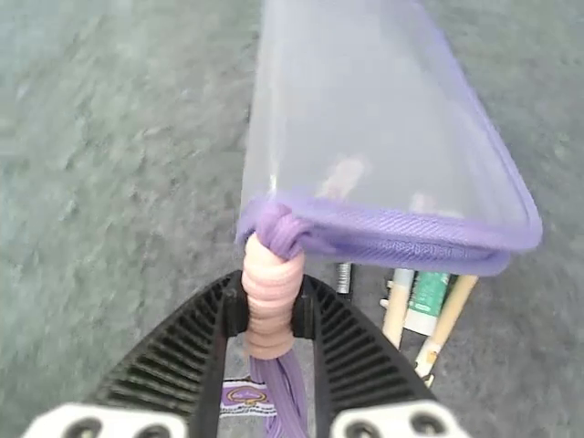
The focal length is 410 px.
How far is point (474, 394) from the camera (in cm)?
27.8
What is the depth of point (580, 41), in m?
0.306
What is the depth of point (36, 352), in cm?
27.4
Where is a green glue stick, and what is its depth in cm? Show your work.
Position in the image: (424, 306)
Endpoints: (411, 297), (441, 305)
Span in pixels = sqrt((441 - 411)^2 + (305 - 297)^2) = 31 px
Actual span ≈ 2.0 cm
Distance from the camera = focal length * actual span / span in pixels = 410 * 2.0 / 31 = 26.5 cm
